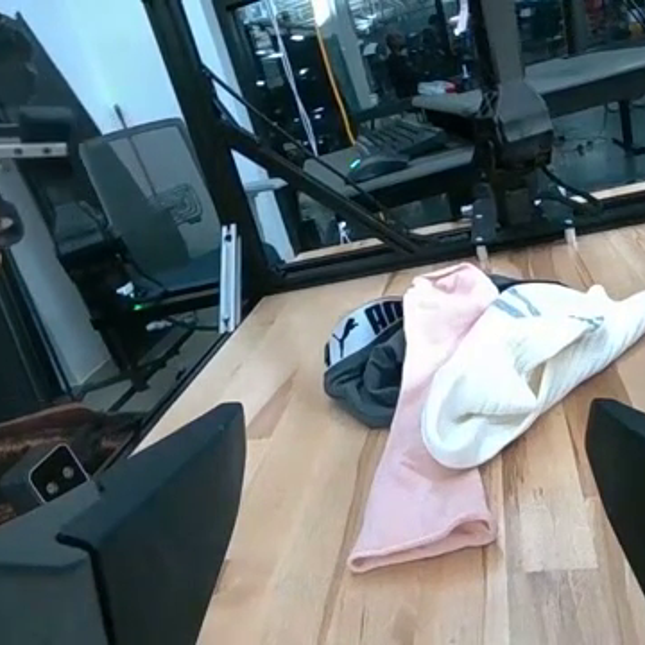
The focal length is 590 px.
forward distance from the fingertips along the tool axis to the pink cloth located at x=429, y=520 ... 17.2 cm
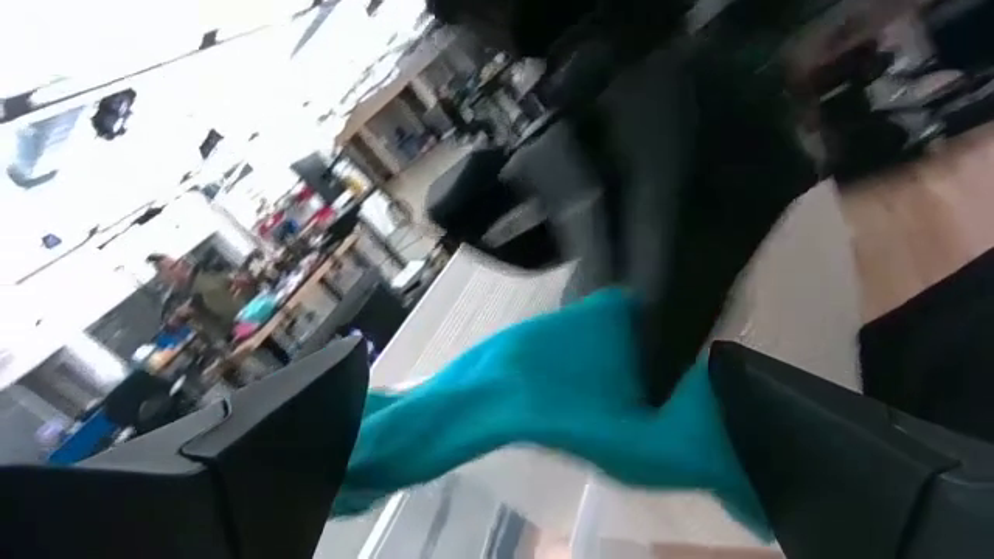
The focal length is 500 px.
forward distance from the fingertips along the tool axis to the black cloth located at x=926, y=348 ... 22.6 cm
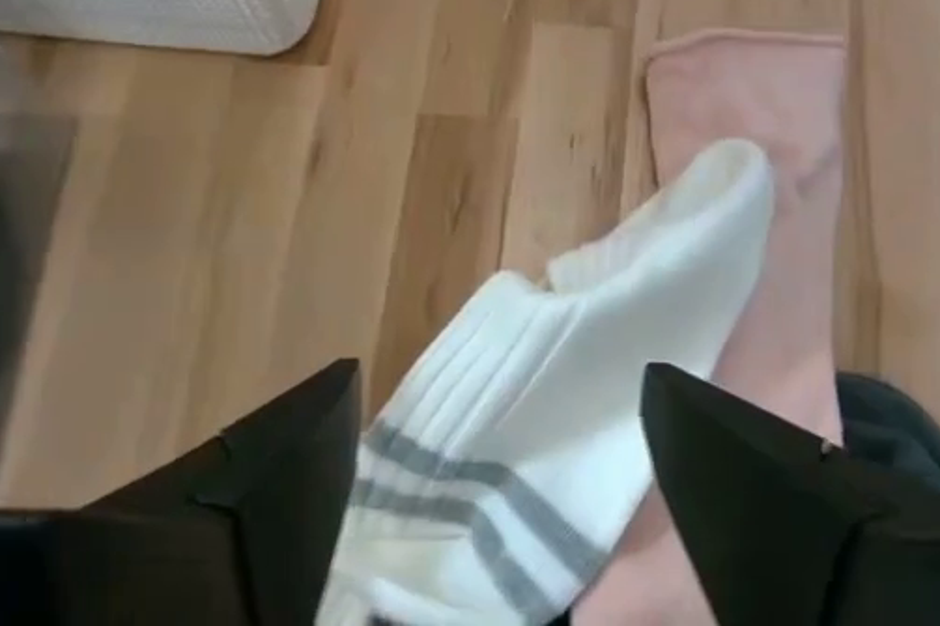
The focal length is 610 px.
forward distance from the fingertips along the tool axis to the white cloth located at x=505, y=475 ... 7.3 cm
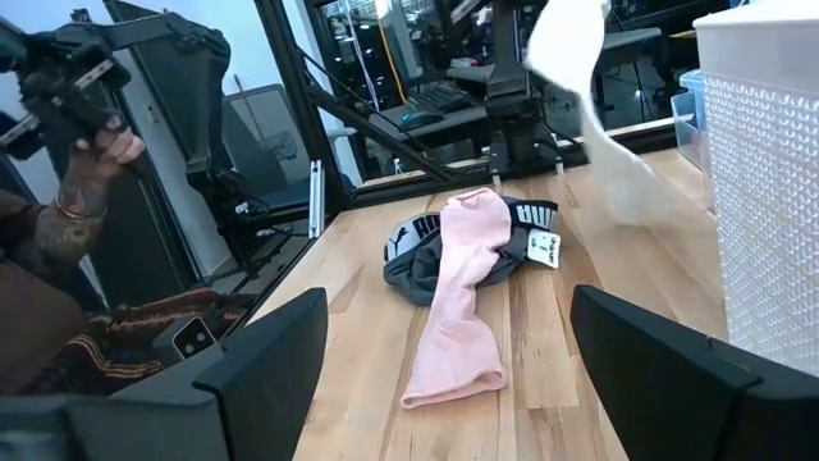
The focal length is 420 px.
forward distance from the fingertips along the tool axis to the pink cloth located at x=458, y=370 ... 17.3 cm
